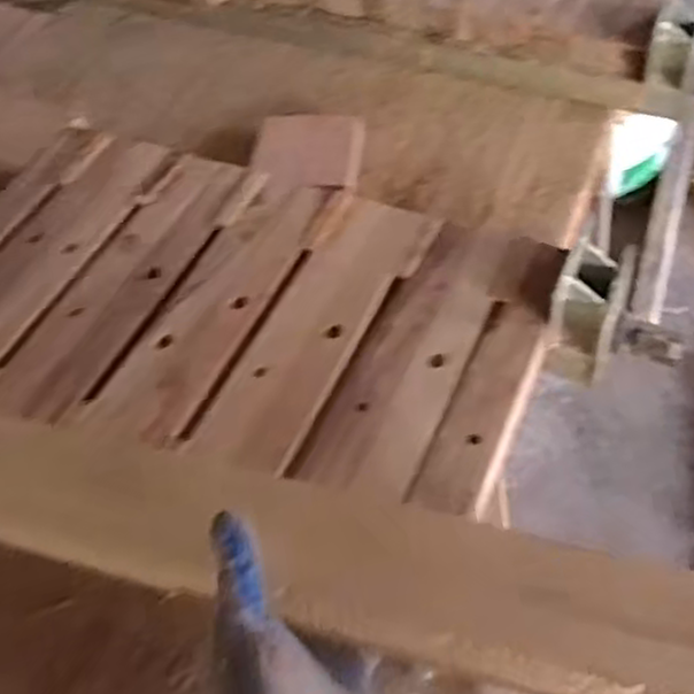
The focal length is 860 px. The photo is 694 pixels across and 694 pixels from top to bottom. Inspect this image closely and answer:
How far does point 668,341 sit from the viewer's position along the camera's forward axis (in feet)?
2.573

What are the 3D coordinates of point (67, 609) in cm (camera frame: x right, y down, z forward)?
(-23.0, 21.4, 80.4)

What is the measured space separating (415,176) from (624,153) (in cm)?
94.9

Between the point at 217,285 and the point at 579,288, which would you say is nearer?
the point at 579,288

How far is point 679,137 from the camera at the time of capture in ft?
5.956

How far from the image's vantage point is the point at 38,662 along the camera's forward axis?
79.0 centimetres

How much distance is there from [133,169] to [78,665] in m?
0.472

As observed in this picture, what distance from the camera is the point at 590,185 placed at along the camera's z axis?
3.256ft

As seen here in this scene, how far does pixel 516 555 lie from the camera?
1.657 feet

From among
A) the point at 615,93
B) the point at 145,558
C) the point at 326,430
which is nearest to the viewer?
the point at 145,558

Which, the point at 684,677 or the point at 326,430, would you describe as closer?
the point at 684,677

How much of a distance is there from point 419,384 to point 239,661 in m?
0.315

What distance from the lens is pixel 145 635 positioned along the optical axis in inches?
30.40

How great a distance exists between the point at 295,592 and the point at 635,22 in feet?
2.732

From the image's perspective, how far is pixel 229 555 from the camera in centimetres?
53.6

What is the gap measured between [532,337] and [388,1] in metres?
0.539

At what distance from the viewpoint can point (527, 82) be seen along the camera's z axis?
105.7cm

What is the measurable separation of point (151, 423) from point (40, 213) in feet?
0.990

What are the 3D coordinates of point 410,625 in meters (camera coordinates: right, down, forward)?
(0.039, 0.155, 0.518)

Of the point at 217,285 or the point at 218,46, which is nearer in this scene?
the point at 217,285

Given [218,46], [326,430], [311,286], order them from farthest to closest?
[218,46]
[311,286]
[326,430]

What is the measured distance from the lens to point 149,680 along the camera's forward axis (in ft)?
2.474

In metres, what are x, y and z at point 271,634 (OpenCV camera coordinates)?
(-0.038, 0.152, 0.504)
